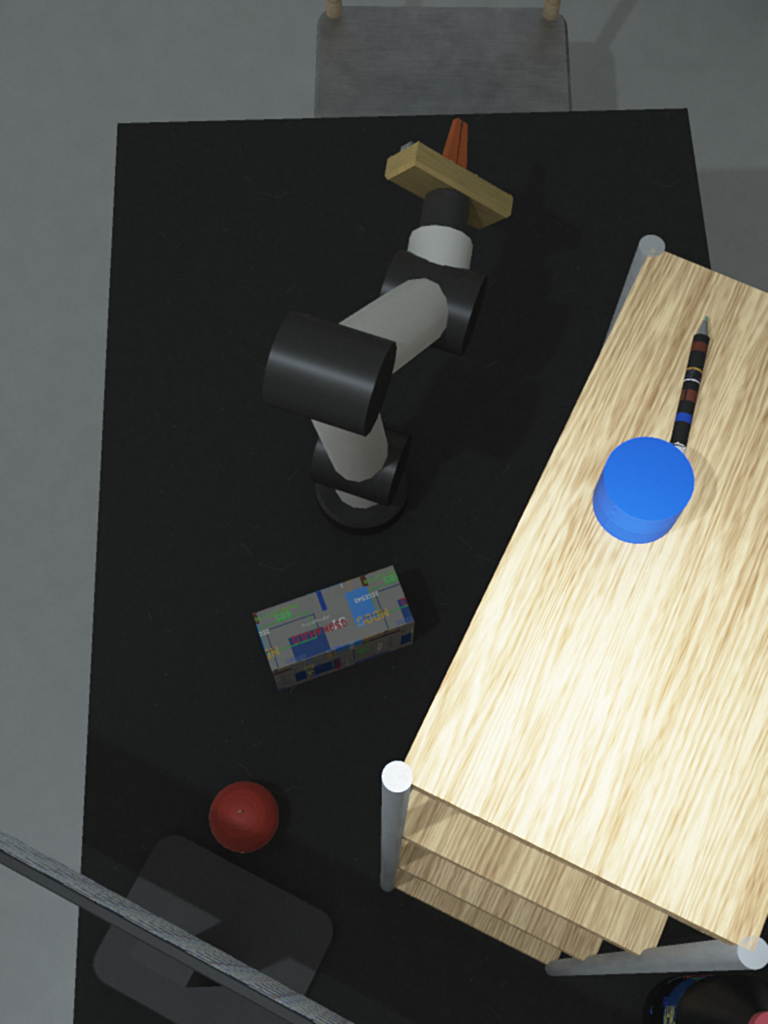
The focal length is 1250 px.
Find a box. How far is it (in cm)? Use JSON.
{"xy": [335, 627], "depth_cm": 135.2}
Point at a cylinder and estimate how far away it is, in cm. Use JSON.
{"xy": [642, 490], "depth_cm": 65.8}
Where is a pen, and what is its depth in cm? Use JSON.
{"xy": [690, 387], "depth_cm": 71.1}
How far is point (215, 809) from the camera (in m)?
1.323
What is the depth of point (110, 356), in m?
1.577
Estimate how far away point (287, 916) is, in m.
1.330
